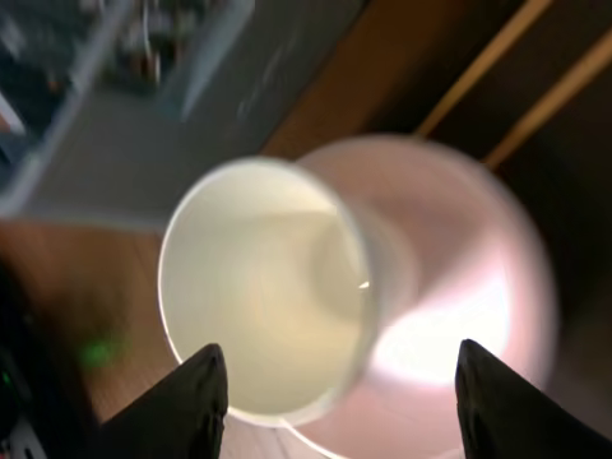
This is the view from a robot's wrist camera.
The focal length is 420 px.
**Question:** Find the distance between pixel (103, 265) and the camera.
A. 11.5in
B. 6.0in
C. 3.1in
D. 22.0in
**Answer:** A.

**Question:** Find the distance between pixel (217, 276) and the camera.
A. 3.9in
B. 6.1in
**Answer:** B.

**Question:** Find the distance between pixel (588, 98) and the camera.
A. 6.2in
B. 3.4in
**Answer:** A.

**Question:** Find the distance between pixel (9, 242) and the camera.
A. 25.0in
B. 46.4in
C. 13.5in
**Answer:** C.

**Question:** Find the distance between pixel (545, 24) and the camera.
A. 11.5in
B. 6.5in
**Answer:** B.

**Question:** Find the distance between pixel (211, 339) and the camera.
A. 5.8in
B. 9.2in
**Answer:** A.

